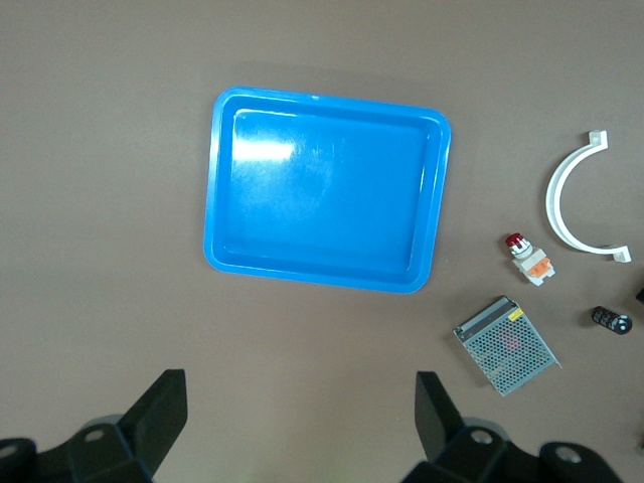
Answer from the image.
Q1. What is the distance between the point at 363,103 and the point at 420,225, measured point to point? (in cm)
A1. 19.3 cm

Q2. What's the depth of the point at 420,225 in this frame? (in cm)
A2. 57.8 cm

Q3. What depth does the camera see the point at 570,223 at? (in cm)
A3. 58.7 cm

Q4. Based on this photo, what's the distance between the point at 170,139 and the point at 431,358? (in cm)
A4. 52.5 cm

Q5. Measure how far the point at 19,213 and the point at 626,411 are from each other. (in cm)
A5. 101.4 cm

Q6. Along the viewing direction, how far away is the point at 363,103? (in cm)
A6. 53.5 cm

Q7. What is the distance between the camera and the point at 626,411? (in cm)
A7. 63.2 cm

